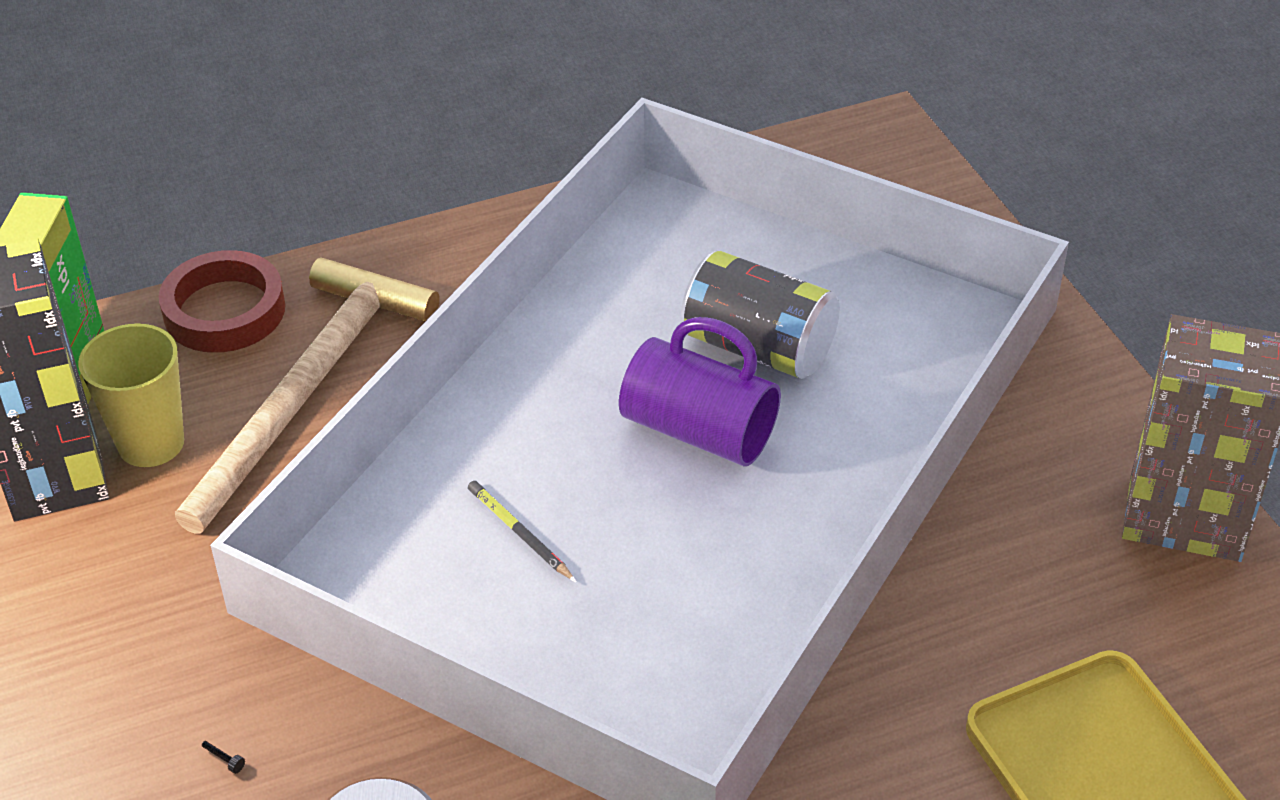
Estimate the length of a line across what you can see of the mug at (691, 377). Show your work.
True span ≈ 12.1 cm
Edge pixels: (635, 354), (777, 412)
Apparent span = √((777 − 635)² + (412 − 354)²) = 153 px
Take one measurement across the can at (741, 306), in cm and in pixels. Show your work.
True span ≈ 12.3 cm
Edge pixels: (687, 286), (831, 340)
Apparent span = √((831 − 687)² + (340 − 286)²) = 154 px
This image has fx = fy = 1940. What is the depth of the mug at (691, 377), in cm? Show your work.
Distance = focal length × true span ÷ apparent span = 1940 × 12.1 ÷ 153 = 153.4 cm
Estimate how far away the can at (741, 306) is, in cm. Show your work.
Distance = focal length × true span ÷ apparent span = 1940 × 12.3 ÷ 154 = 154.9 cm
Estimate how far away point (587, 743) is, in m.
1.258
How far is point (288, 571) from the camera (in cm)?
143.0
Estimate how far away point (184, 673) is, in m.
1.369
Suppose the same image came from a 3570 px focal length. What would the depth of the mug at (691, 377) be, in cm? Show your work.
Distance = focal length × true span ÷ apparent span = 3570 × 12.1 ÷ 153 = 282.3 cm
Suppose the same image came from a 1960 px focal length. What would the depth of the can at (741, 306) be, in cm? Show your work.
Distance = focal length × true span ÷ apparent span = 1960 × 12.3 ÷ 154 = 156.5 cm
